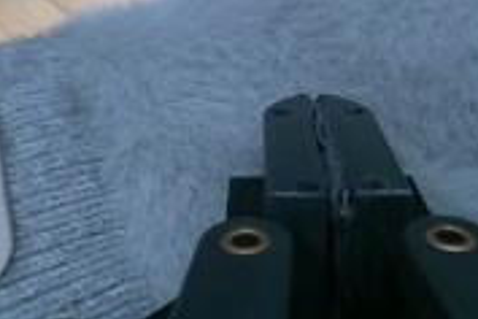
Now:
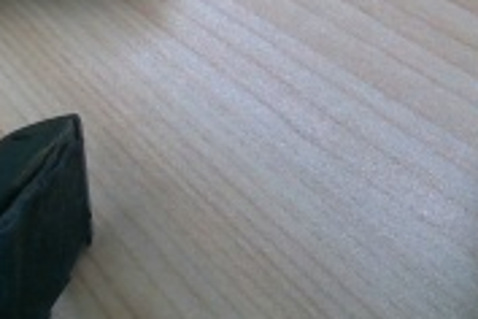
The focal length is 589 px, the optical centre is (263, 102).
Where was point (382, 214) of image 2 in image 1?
out of view
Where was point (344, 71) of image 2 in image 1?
out of view
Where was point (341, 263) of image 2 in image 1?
out of view
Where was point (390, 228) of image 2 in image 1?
out of view
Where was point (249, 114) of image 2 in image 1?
out of view
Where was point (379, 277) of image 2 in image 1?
out of view
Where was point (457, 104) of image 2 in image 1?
out of view
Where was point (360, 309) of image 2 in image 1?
out of view
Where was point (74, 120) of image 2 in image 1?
on the gripper
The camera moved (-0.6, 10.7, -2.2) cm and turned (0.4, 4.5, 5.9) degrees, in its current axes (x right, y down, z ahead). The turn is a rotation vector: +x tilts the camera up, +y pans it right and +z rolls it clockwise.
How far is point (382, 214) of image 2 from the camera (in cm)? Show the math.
Match in image 1: out of view, so can't triangulate
Estimated depth ≈ 10.4 cm
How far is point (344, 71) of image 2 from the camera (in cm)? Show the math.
Match in image 1: out of view, so can't triangulate
Estimated depth ≈ 11.8 cm
